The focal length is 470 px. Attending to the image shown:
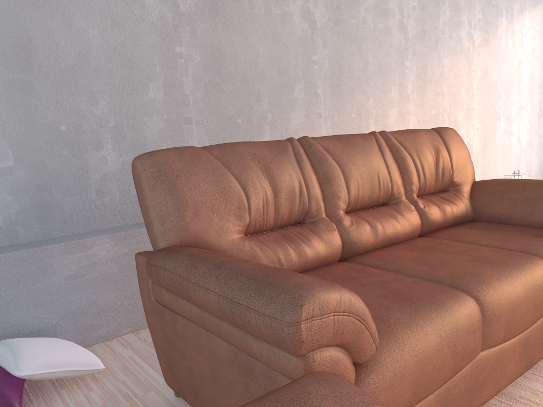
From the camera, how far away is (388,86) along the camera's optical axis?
3.81 metres

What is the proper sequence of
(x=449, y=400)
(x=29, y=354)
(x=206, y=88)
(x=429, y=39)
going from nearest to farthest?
(x=449, y=400)
(x=29, y=354)
(x=206, y=88)
(x=429, y=39)

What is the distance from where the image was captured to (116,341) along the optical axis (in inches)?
92.6

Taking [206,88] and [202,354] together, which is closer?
[202,354]

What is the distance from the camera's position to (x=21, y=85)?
2.18 meters

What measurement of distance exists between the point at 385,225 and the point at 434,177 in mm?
589

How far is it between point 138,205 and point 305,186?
3.56ft

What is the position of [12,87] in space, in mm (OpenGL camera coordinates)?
(-1189, 535, -2162)

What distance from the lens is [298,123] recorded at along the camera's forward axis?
3.25 metres

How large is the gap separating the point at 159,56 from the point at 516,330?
2.15m

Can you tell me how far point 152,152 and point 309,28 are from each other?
197cm

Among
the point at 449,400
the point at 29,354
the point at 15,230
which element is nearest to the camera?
the point at 449,400

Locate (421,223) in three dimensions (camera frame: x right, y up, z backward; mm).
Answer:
(726, -96, -2280)

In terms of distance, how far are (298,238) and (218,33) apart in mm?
1554

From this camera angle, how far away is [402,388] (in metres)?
1.23

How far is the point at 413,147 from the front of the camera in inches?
97.2

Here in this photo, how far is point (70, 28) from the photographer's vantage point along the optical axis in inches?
90.2

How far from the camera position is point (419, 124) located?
13.5 feet

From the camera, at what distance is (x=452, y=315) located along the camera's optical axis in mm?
1414

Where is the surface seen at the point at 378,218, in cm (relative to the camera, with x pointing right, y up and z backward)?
(48, -7, -213)

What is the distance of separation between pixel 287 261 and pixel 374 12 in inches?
103

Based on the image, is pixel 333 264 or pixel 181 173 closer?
pixel 181 173

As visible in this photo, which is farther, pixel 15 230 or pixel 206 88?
pixel 206 88
